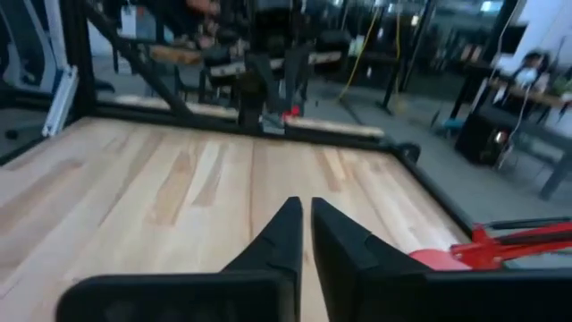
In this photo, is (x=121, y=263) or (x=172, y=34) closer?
(x=121, y=263)

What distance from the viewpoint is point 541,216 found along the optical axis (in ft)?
7.920

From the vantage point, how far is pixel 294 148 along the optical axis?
2.221ft

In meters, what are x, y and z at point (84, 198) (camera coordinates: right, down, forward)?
(-0.276, 0.055, 0.399)

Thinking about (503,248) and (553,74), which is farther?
(553,74)

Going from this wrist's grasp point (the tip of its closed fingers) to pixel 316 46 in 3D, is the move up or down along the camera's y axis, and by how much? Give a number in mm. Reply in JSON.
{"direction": "up", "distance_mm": 159}

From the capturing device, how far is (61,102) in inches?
22.11

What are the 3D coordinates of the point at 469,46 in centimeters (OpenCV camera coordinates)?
(230.8, -138.4, 358.4)

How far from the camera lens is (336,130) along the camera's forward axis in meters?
0.799

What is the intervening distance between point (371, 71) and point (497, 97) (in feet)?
5.984

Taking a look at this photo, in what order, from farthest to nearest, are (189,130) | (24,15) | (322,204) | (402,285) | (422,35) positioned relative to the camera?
(422,35)
(24,15)
(189,130)
(322,204)
(402,285)

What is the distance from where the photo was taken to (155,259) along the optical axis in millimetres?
327

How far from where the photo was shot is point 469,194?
2539mm

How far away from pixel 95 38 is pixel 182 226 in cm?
47.1

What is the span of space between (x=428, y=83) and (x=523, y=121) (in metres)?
1.852

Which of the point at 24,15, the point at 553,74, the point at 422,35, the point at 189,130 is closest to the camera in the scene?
the point at 189,130

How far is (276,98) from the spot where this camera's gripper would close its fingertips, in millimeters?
248

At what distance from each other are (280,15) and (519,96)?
147.35 inches

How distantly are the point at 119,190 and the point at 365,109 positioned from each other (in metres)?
4.412

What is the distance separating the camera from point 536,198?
2722 mm

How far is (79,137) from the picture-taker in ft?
1.806

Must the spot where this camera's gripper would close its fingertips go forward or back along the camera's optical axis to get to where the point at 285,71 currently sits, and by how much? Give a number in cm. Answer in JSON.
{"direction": "forward", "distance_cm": 24.4}

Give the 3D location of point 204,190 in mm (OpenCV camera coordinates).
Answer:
(-127, 51, 463)

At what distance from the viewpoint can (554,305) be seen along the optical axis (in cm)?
3.7

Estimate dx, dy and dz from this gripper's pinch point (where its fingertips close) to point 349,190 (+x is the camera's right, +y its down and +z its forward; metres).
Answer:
(0.109, 0.041, 0.429)

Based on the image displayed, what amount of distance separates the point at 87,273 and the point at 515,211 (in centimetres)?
302.4
